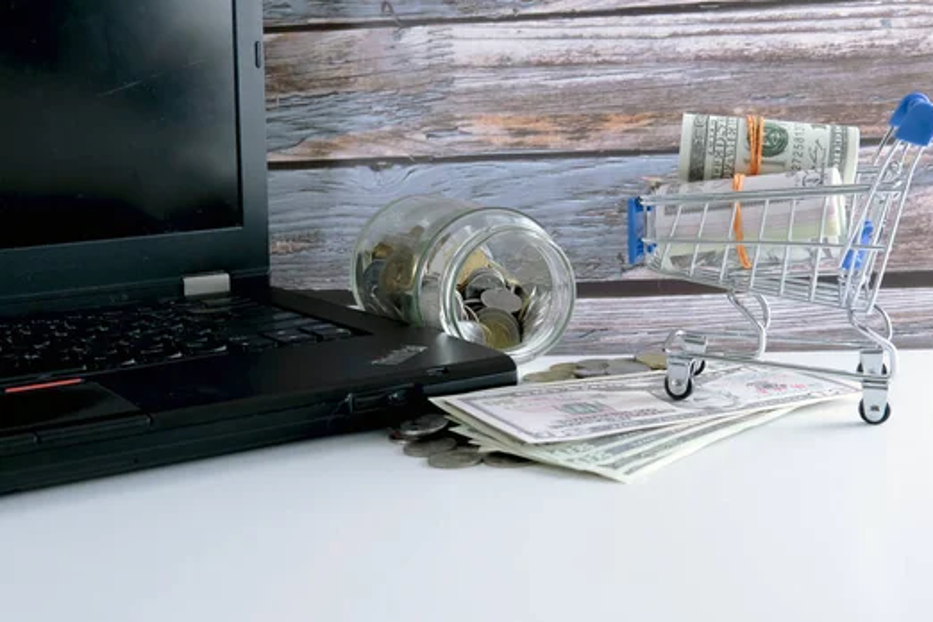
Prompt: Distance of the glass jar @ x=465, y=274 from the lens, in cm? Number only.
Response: 74.7

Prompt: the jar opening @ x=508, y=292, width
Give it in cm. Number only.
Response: 5.1

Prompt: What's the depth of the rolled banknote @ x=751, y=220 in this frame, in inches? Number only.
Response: 25.4

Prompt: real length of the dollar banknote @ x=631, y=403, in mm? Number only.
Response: 143

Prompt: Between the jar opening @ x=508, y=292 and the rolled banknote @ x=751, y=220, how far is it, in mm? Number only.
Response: 127

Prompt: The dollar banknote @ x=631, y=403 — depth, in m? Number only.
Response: 0.658

